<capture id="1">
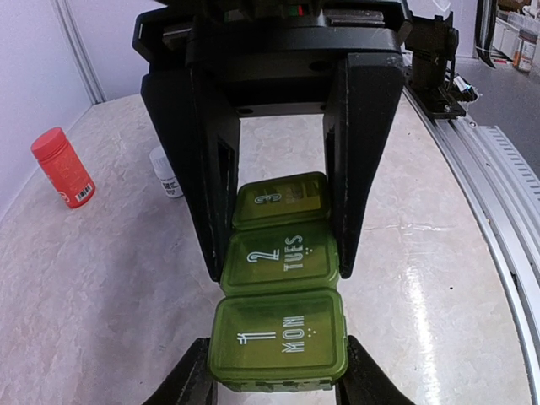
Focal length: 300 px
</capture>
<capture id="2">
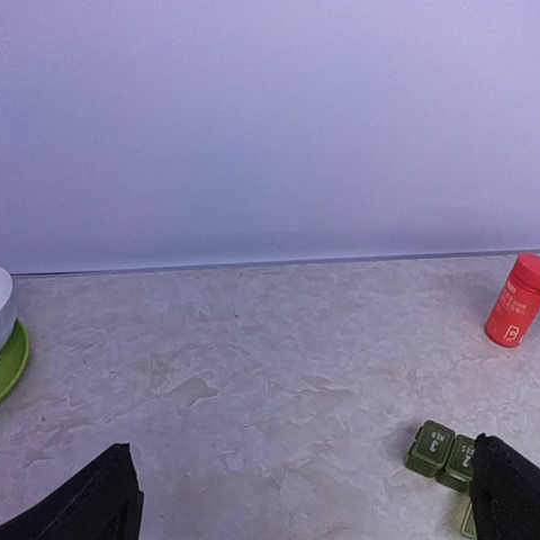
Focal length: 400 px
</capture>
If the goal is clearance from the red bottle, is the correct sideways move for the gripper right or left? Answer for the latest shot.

left

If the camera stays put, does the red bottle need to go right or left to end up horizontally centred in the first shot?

right

